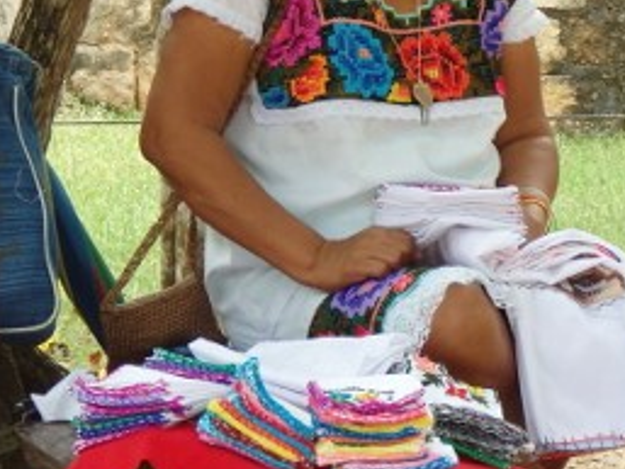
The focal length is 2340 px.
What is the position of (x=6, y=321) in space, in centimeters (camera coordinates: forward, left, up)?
(386, 50, -14)

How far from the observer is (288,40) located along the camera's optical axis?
153 inches

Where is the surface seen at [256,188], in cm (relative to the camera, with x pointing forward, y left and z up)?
(382, 9, 8)

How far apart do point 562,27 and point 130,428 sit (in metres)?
6.76

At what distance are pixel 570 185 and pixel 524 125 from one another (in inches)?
165

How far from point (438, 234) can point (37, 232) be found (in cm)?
66

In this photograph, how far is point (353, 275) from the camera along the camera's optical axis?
3766 mm

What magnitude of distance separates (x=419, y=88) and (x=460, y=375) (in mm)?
509

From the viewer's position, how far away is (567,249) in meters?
3.77

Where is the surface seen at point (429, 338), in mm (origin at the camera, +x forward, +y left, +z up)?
(3636, -181, -162)

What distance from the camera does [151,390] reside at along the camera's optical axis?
3.58m

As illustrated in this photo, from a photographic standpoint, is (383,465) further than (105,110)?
No

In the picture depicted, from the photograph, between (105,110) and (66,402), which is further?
(105,110)

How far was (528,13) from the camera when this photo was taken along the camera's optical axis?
13.4ft

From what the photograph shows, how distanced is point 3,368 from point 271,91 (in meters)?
0.95

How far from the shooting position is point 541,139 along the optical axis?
4.18 meters

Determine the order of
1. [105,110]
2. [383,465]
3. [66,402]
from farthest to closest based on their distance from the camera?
[105,110]
[66,402]
[383,465]

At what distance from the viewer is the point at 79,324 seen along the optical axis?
648cm

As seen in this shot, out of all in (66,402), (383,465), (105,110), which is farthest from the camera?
(105,110)

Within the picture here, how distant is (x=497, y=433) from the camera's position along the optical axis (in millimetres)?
3559

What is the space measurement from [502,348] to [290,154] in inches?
19.6

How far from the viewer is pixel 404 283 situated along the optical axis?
3.70 m

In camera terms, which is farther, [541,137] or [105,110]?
[105,110]
